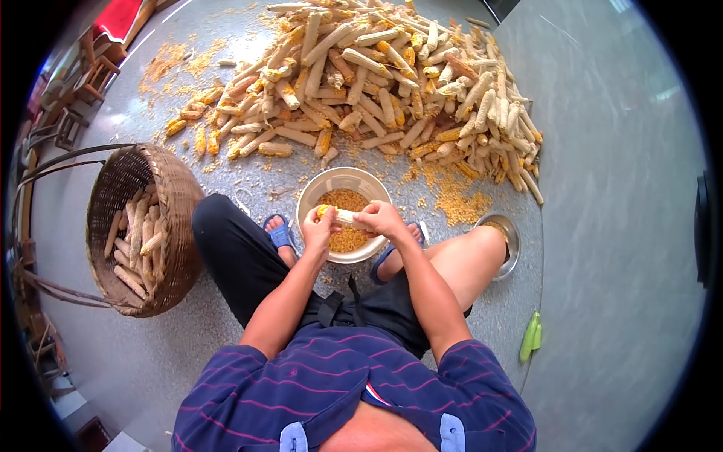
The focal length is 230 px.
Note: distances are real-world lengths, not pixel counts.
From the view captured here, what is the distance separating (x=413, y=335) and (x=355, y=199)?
49.2 centimetres

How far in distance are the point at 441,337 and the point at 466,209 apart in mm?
667

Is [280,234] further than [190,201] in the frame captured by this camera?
Yes

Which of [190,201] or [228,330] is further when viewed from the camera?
[228,330]

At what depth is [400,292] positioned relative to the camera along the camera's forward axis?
512 mm

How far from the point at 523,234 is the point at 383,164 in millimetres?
788

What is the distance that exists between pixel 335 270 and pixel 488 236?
54.0cm

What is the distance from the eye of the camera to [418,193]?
2.887ft

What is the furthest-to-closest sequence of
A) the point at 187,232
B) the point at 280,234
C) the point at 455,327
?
the point at 280,234
the point at 187,232
the point at 455,327

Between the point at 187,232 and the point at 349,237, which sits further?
the point at 349,237

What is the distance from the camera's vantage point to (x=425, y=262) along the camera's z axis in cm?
44.0

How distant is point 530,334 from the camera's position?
904 millimetres

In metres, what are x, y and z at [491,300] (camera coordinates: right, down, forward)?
(0.612, 0.333, 0.912)

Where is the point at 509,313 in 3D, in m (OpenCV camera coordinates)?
(0.750, 0.428, 0.927)

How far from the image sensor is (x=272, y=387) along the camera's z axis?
20.8cm

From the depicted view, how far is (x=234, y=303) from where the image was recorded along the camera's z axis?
0.404 meters

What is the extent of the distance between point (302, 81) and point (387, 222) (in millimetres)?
563

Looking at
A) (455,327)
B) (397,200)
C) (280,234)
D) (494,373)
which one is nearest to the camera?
(494,373)

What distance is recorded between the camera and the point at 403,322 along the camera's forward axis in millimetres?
474

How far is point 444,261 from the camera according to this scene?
46.0 centimetres

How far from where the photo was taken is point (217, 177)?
78.5 centimetres

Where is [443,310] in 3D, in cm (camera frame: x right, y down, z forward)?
(15.2, 14.8, 38.0)

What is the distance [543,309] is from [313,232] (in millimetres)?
1285
